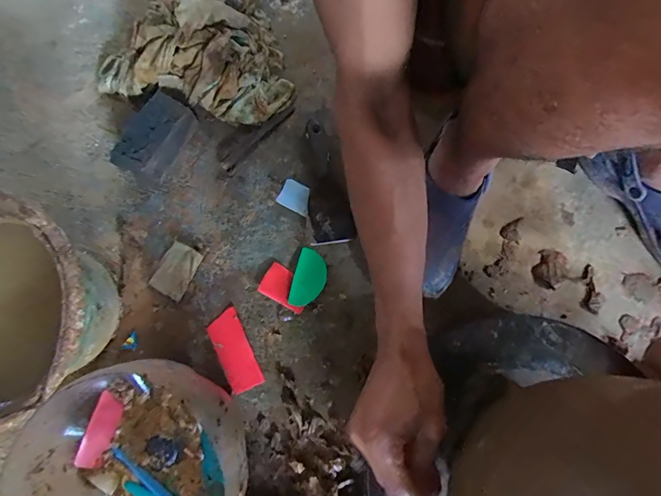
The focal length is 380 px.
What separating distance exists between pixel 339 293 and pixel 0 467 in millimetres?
431

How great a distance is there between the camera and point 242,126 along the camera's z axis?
0.584 m

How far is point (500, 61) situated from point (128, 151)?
0.502 meters

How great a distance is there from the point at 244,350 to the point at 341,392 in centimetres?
14.8

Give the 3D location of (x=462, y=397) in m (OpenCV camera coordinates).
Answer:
(0.148, 0.167, 0.425)

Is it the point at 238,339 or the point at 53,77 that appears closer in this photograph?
the point at 238,339

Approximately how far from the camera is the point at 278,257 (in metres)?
0.556

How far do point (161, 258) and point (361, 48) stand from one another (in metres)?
0.426

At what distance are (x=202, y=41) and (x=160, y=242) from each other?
11.52 inches

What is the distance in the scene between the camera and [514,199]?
1.840 feet

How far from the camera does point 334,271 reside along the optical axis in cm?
54.5

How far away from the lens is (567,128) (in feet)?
0.573

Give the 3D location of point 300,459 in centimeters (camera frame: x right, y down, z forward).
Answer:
(-3.9, 27.9, 50.3)

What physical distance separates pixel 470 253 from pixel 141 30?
57.8 cm

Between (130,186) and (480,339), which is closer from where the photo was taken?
(480,339)

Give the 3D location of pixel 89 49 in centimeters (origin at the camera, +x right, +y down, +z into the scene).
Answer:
(-39.8, -32.7, 62.8)

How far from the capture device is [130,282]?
55.5 centimetres

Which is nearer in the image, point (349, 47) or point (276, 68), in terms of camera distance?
point (349, 47)

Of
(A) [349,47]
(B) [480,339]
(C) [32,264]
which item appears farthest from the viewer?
(C) [32,264]

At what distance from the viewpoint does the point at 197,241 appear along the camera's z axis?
0.560 m

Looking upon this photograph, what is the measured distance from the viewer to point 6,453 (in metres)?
0.415

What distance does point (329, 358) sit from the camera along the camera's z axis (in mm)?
526

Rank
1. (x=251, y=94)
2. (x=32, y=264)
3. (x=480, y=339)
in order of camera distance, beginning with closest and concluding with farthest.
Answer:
(x=480, y=339), (x=32, y=264), (x=251, y=94)
